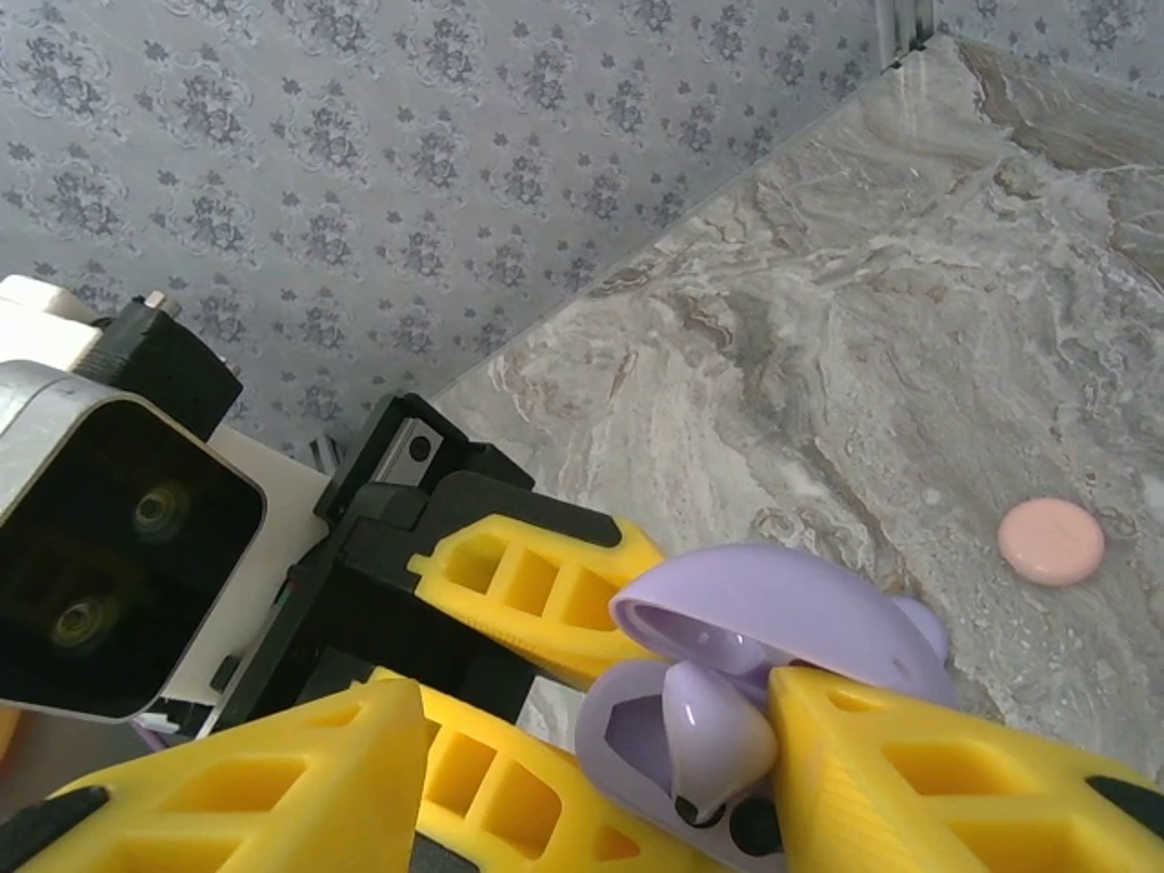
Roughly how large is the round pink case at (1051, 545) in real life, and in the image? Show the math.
True size ≈ 4.9 cm
Opposite edges: (1051, 497), (1051, 586)
Apparent size = 586 - 497 = 89 px
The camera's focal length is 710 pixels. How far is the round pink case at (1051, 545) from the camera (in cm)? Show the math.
Distance from the camera = focal length * true size / apparent size = 710 * 4.9 / 89 = 39.1 cm
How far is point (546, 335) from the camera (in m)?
0.673
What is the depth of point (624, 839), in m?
0.105
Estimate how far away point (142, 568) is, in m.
0.115
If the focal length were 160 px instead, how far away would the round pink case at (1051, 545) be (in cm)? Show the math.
Distance from the camera = focal length * true size / apparent size = 160 * 4.9 / 89 = 8.8 cm
